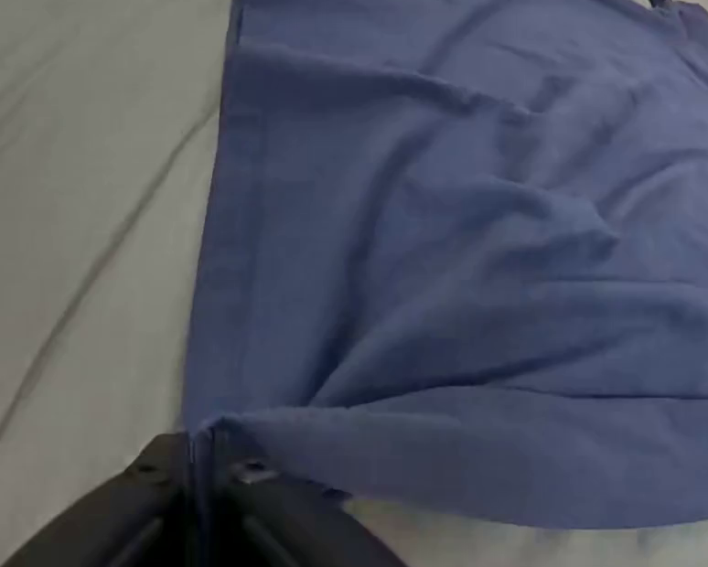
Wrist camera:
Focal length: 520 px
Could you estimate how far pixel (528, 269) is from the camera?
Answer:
Roughly 227 millimetres from the viewpoint.
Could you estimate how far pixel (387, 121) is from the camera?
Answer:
Roughly 246 millimetres from the viewpoint.
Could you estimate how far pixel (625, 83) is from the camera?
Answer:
Roughly 351 millimetres from the viewpoint.
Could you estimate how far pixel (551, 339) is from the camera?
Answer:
Roughly 213 millimetres from the viewpoint.
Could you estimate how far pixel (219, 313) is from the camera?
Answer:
Roughly 177 millimetres from the viewpoint.
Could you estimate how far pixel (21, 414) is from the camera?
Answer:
Roughly 138 millimetres from the viewpoint.
